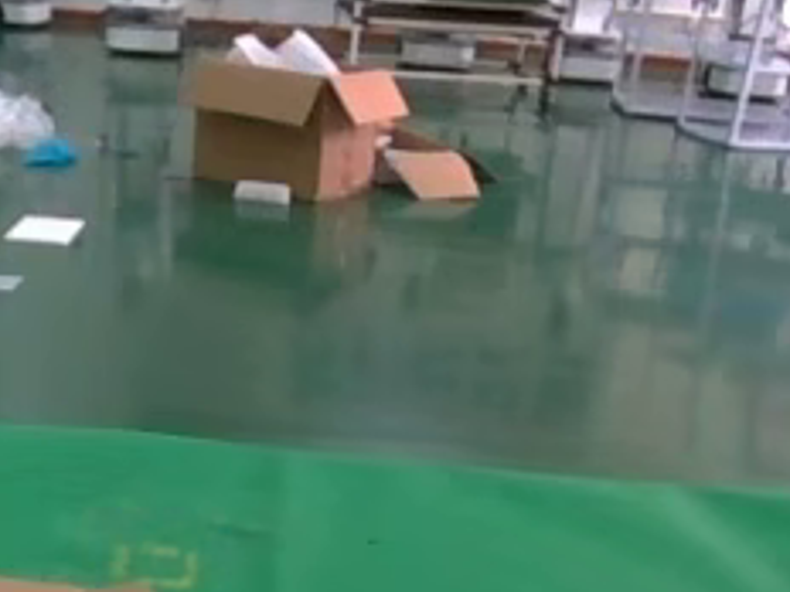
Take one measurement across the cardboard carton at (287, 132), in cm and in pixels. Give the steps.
Actual size ≈ 56.1 cm
Opposite edges: (195, 124), (375, 140)
Size in the image = √((375 - 195)² + (140 - 124)²) = 181 px
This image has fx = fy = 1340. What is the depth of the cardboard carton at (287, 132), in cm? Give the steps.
Depth = focal length · actual size / size in the image = 1340 · 56.1 / 181 = 415.3 cm
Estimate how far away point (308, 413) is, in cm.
275.1
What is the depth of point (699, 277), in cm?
365.6
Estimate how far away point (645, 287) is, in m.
3.569
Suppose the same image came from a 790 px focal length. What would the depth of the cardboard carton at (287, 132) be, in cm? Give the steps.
Depth = focal length · actual size / size in the image = 790 · 56.1 / 181 = 244.9 cm
